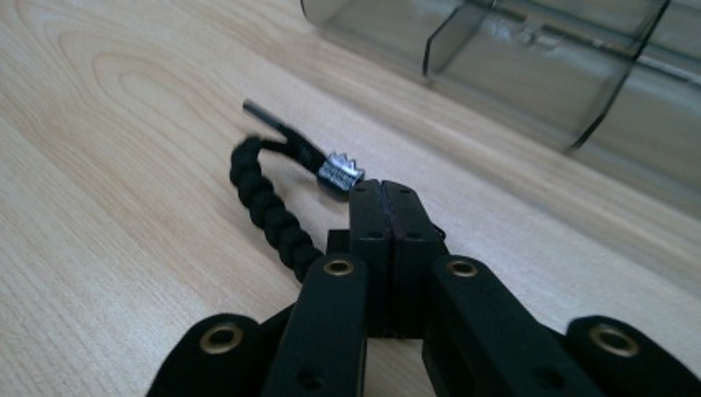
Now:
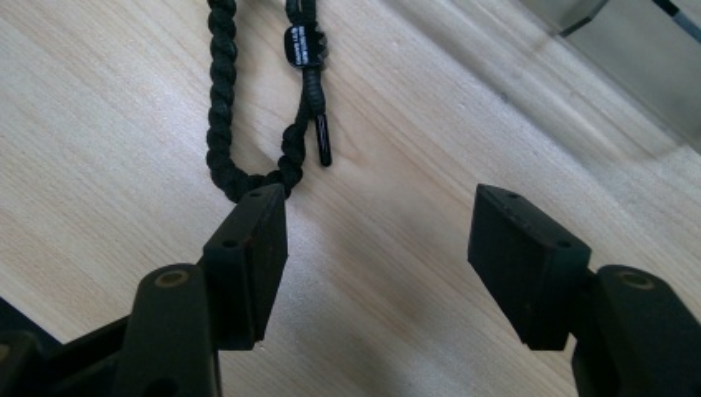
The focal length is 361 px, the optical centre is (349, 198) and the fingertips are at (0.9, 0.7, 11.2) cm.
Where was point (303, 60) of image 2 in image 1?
[344, 188]
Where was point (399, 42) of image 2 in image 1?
[424, 167]
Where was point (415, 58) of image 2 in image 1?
[442, 179]
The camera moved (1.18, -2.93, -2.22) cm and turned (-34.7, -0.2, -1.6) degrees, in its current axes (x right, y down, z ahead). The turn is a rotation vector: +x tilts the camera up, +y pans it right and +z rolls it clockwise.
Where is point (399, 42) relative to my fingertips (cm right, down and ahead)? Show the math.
In image 1: (424, 167)
Lens distortion: small
Without the rotation = (424, 167) rotated by (34.7, 0.2, 1.6) degrees = (452, -98)
Disparity in y = -98 - 42 = -140 px
Pixels from centre = -98 - 198 = -296 px
Depth = (focal length × move down - pixels from centre × move ahead) / disparity = (361 × (-2.93) - (-296) × (-2.22)) / (-140) = (-1057.73 - 657.12) / (-140) = -1714.85 / (-140) = 12.2 cm
Right of the camera = (x - centre x) × depth / focal length = (399 - 349) × 12.2 / 361 = 1.7 cm
Down from the camera = (y - centre y) × depth / focal length = (42 - 198) × 12.2 / 361 = -5.3 cm
Offset = (right, down, depth) - fingertips = (1.7, -5.3, 12.2) - (0.9, 0.7, 11.2) = (0.8, -6.0, 1.0) cm
Between the fingers? no
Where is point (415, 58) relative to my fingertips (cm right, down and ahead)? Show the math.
In image 1: (442, 179)
Lens distortion: small
Without the rotation = (442, 179) rotated by (34.7, 0.2, 1.6) degrees = (472, -77)
Disparity in y = -77 - 58 = -135 px
Pixels from centre = -77 - 198 = -275 px
Depth = (focal length × move down - pixels from centre × move ahead) / disparity = (361 × (-2.93) - (-275) × (-2.22)) / (-135) = (-1057.73 - 610.5) / (-135) = -1668.23 / (-135) = 12.4 cm
Right of the camera = (x - centre x) × depth / focal length = (415 - 349) × 12.4 / 361 = 2.3 cm
Down from the camera = (y - centre y) × depth / focal length = (58 - 198) × 12.4 / 361 = -4.8 cm
Offset = (right, down, depth) - fingertips = (2.3, -4.8, 12.4) - (0.9, 0.7, 11.2) = (1.4, -5.5, 1.2) cm
Between the fingers? no
